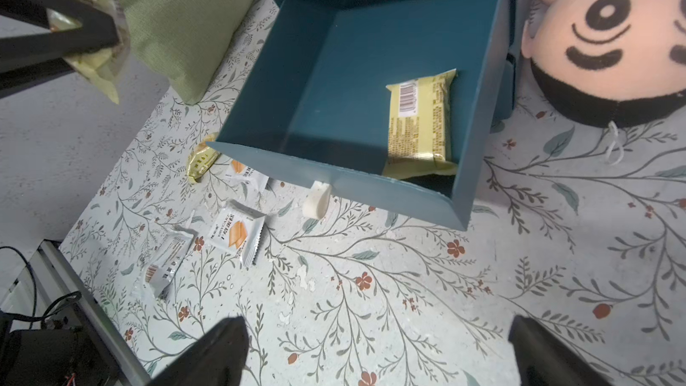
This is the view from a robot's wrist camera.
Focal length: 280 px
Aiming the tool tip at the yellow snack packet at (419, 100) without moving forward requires 0.03 m to the right and 0.04 m up.
